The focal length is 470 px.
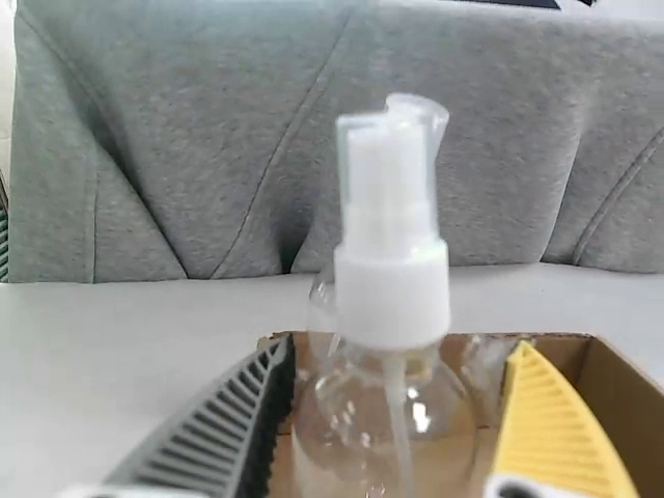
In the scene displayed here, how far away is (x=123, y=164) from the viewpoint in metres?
0.37

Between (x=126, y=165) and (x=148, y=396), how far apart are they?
0.590 feet

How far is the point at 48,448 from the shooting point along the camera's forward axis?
25.8 cm

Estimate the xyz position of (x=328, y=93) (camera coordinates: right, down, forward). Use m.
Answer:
(-0.004, -0.116, 0.349)

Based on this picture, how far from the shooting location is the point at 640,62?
350 millimetres

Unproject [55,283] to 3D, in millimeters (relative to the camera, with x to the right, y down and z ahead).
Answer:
(-253, 30, 427)

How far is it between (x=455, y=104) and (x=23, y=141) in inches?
12.69

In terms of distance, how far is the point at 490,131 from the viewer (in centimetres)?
37.8

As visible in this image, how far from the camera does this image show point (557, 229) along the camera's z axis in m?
0.45

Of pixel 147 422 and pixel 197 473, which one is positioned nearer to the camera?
pixel 197 473

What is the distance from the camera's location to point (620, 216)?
439mm

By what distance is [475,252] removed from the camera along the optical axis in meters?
0.46

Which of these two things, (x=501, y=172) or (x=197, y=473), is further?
(x=501, y=172)

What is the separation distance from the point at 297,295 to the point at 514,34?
26.1 cm

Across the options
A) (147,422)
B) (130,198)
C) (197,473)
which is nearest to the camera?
(197,473)

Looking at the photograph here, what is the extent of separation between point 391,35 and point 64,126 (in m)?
0.24

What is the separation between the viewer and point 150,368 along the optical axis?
32.2 centimetres

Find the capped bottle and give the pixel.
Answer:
[378,435]
